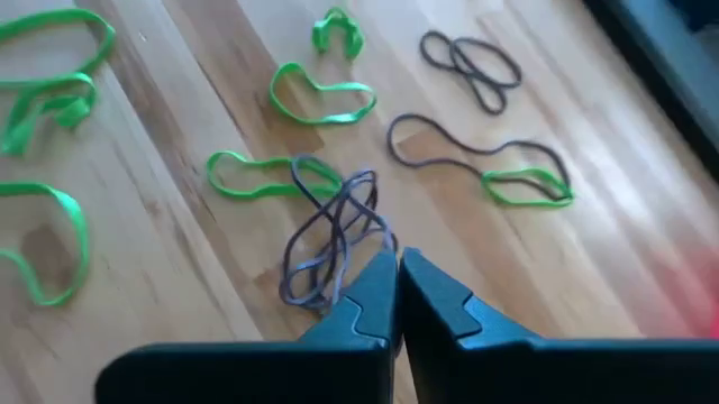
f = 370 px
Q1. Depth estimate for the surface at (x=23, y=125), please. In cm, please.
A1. Looks like 17.8 cm.

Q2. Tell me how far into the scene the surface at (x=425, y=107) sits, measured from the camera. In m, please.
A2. I'd estimate 0.264 m.

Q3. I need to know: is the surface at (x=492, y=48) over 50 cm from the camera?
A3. No.

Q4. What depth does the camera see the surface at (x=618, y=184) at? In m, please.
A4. About 0.302 m from the camera.

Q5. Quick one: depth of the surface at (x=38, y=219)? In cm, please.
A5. Somewhere near 17.3 cm.

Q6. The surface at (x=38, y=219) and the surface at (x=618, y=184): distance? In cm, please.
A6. The distance is about 39.0 cm.

